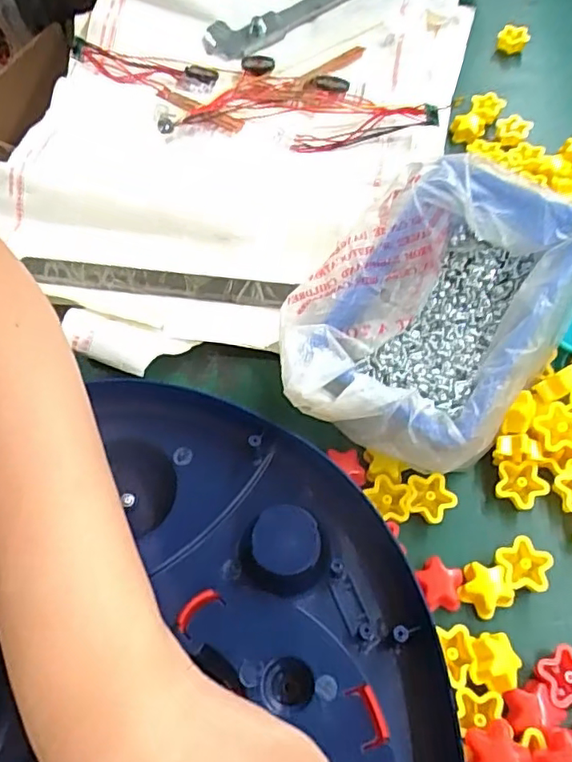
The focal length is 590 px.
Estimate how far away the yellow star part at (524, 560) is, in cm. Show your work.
Edge pixels: (494, 562), (554, 562)
Actual size ~ 3.0 cm
Size in pixels = 554 - 494 = 60 px
Depth = focal length * actual size / size in pixels = 590 * 3.0 / 60 = 29.5 cm
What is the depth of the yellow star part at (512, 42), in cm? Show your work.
Edge pixels: (495, 40), (529, 40)
Actual size ~ 3.2 cm
Size in pixels = 529 - 495 = 34 px
Depth = focal length * actual size / size in pixels = 590 * 3.2 / 34 = 55.5 cm
